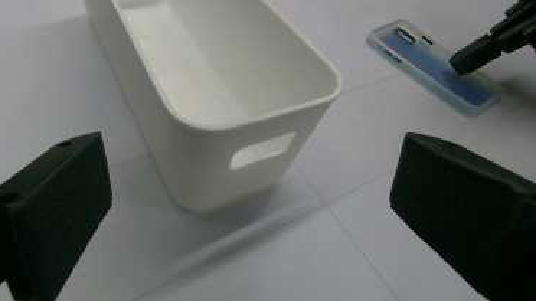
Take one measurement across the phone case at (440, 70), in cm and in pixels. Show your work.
Physical size ≈ 15.4 cm
Edge pixels: (379, 27), (488, 105)
Apparent size = sqrt((488 - 379)^2 + (105 - 27)^2) = 134 px
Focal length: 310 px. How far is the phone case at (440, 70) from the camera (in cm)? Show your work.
Depth = focal length * physical size / apparent size = 310 * 15.4 / 134 = 35.6 cm
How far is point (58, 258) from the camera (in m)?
0.068
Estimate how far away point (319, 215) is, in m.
0.227
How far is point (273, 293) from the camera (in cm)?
19.0
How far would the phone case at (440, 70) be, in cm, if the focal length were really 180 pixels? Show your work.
Depth = focal length * physical size / apparent size = 180 * 15.4 / 134 = 20.7 cm
